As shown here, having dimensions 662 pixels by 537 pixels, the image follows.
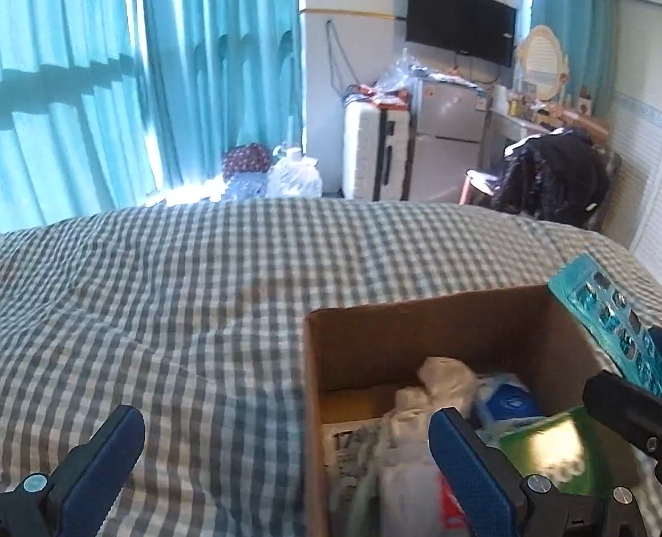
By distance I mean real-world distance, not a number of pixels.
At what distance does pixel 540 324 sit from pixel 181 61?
2.130 meters

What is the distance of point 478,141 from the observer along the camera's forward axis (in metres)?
1.738

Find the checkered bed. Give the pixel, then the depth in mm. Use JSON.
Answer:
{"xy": [128, 319], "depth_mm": 339}

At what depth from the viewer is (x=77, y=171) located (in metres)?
1.027

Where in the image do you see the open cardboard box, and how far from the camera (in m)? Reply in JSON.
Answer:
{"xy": [419, 319], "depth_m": 0.256}

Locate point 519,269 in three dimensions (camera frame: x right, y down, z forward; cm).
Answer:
(26.5, -0.6, 44.4)

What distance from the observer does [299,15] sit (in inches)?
62.76

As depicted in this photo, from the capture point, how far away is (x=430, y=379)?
0.886ft

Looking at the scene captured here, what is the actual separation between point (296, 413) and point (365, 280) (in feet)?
0.586

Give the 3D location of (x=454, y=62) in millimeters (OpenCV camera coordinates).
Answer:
(768, -1246, 1761)

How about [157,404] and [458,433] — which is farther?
[157,404]

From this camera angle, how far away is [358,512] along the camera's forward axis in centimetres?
18.7

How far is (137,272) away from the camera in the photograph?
0.395 m

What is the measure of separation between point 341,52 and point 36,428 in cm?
207.6

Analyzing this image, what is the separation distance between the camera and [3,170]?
25.44 inches

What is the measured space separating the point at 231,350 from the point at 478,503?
0.941 ft

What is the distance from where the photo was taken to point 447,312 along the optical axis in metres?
0.258

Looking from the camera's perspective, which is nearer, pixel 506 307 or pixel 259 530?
pixel 259 530

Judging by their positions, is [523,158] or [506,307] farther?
[523,158]
